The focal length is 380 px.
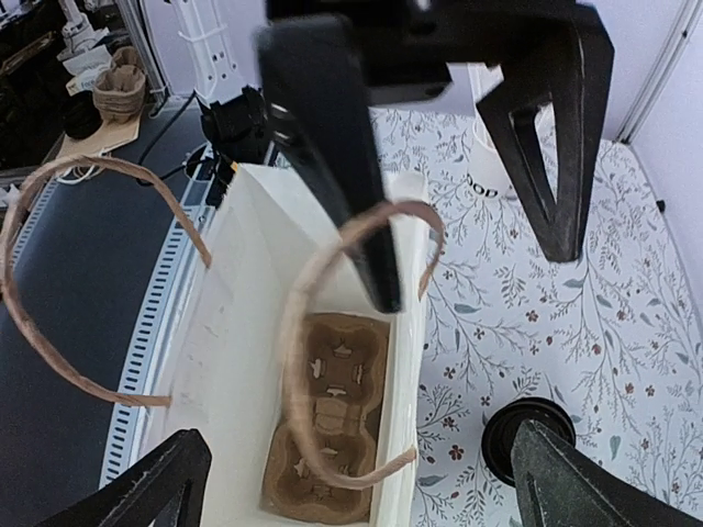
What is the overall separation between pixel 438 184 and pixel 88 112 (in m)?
0.728

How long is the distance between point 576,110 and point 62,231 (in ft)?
2.388

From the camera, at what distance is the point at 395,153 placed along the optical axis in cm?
58.8

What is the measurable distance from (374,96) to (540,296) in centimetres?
42.0

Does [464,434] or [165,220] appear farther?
[165,220]

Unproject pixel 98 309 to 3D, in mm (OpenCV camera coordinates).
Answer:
(-367, 69, 451)

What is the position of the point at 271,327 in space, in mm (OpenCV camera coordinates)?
(-66, 54, 297)

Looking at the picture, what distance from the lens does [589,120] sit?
3.70 inches

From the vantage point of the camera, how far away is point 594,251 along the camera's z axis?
1.599 feet

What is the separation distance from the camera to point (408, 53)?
0.369 ft

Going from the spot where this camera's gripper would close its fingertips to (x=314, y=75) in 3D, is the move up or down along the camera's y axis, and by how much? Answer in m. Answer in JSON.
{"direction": "up", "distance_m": 0.093}

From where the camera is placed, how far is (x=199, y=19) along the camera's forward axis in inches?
13.37

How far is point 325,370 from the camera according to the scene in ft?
1.300

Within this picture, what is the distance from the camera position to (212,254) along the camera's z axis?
0.189 metres

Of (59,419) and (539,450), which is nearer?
(539,450)

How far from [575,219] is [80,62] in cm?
104.1

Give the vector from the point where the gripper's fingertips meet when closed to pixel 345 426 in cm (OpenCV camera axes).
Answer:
(-0.9, 11.1, 25.2)

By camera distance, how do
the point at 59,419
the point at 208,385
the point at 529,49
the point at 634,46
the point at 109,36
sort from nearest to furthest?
the point at 529,49 < the point at 208,385 < the point at 59,419 < the point at 634,46 < the point at 109,36

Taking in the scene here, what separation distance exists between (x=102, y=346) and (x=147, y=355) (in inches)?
3.12

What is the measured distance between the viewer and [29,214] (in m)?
0.551

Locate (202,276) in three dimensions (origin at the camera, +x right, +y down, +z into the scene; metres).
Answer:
(-0.077, 0.008, 0.182)

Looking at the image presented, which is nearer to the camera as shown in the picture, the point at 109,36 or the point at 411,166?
the point at 411,166

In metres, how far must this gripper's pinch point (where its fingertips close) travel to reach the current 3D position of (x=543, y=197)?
0.109

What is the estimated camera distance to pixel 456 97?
67.8 cm

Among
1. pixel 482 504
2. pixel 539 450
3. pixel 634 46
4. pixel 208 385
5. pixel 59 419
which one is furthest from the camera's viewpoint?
pixel 634 46

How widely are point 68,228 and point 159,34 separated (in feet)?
1.341

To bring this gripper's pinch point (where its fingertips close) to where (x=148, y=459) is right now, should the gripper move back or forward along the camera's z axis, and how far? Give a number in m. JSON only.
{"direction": "back", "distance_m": 0.021}
